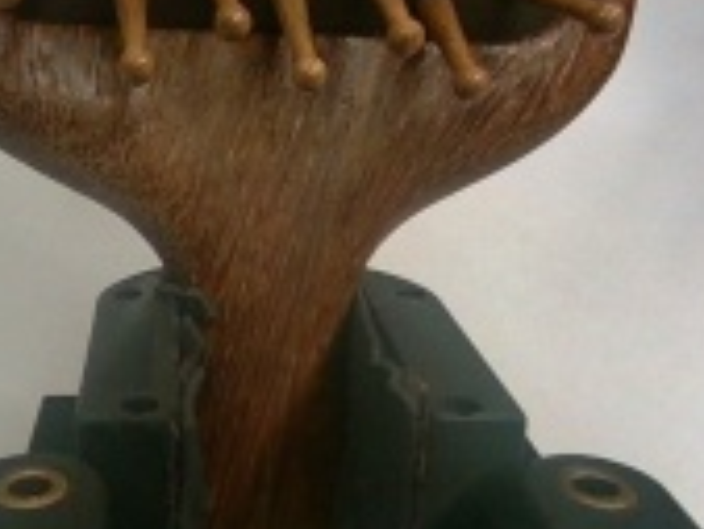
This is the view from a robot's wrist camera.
Q1. Could you tell me how far apart the surface at (572,472) and the surface at (543,306) really are?
A) 33.0 cm
B) 15.0 cm
A1. B

Q2. Say which is nearer to the lens: the surface at (539,364) or the surface at (202,127).
A) the surface at (539,364)
B) the surface at (202,127)
A2. B

Q3. In terms of distance from the camera, does the surface at (601,518) exceed the surface at (543,306)?
A) No
B) Yes
A3. A

Q4. Distance between the surface at (202,127) and the surface at (393,376) please
A) 2.9 cm
B) 5.1 cm
A4. A

Q5. The surface at (572,472) is how far from the camera?
A) 7.5 cm
B) 3.9 cm
A5. A

Q6. Along the viewing direction, how far away is the surface at (185,301)?
A) 18.2 cm
B) 8.8 cm
A6. B

